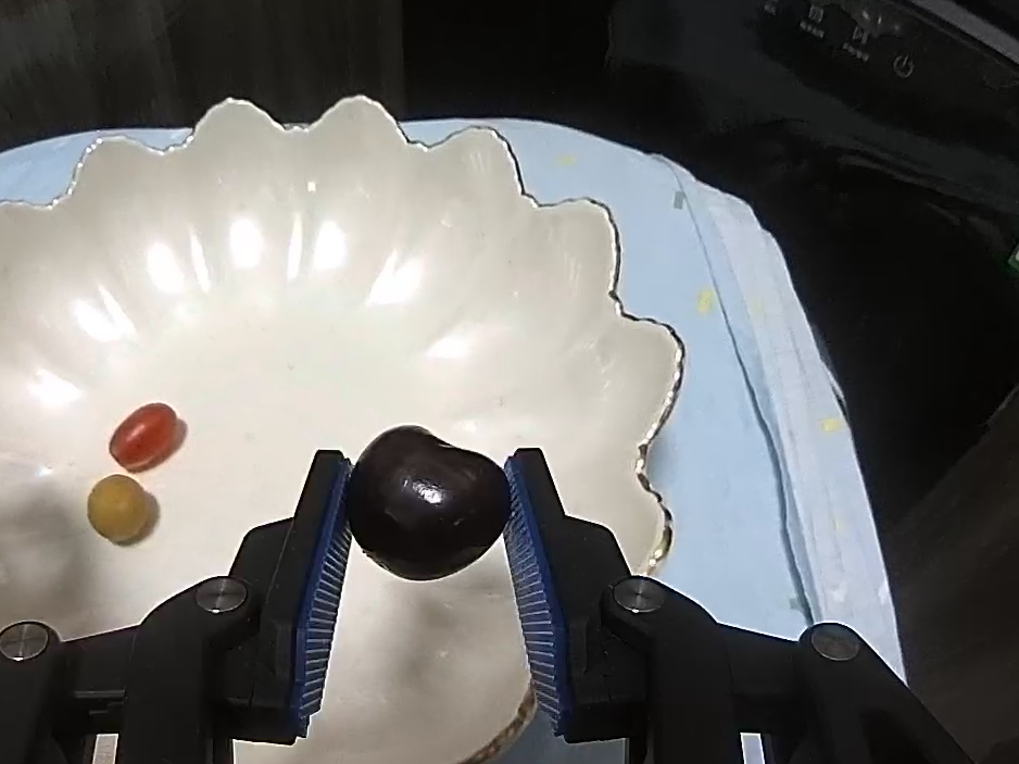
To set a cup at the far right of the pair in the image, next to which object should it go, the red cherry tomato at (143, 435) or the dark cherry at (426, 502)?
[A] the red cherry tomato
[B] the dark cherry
B
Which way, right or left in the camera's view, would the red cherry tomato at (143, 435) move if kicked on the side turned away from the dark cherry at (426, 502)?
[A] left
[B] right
B
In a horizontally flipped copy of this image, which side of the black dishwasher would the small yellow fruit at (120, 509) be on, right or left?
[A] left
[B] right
B
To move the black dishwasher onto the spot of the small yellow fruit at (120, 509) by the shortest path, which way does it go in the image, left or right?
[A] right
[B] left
B
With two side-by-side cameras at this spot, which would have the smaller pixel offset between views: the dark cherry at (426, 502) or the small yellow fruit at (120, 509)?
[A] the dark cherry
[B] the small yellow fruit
B
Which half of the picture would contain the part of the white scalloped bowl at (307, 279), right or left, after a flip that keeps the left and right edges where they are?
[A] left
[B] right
A
